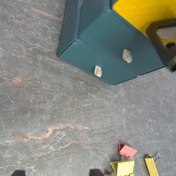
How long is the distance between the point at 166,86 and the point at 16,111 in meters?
0.61

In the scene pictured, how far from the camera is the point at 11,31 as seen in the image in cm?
27.0

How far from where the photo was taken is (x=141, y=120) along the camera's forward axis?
493 millimetres

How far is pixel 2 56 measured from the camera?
245 millimetres

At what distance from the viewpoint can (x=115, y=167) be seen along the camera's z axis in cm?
35.4

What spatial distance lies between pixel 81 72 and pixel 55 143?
0.17 meters

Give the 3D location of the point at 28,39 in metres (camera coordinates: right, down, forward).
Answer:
(-0.126, -0.096, 0.293)

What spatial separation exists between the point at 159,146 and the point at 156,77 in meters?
0.24

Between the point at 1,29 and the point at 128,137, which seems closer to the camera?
the point at 1,29

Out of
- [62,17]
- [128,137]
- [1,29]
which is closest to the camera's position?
[1,29]

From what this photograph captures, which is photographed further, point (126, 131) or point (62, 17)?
point (126, 131)

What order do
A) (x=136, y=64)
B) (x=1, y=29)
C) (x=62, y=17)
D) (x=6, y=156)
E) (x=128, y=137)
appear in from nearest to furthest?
1. (x=6, y=156)
2. (x=1, y=29)
3. (x=136, y=64)
4. (x=62, y=17)
5. (x=128, y=137)

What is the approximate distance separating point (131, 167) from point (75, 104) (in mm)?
194

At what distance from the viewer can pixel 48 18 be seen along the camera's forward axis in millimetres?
346

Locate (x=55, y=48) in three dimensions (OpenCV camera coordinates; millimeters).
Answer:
(-78, -87, 337)

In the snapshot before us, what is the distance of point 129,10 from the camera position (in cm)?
21.9

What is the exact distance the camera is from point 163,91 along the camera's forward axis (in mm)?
645

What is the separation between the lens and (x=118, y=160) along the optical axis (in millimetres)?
381

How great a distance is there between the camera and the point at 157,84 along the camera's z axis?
0.63 metres

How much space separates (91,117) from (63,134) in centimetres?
8.9

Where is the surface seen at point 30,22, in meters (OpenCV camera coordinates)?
(-0.127, -0.136, 0.307)

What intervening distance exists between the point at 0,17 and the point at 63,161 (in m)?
0.29

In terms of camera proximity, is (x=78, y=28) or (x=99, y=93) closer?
(x=78, y=28)
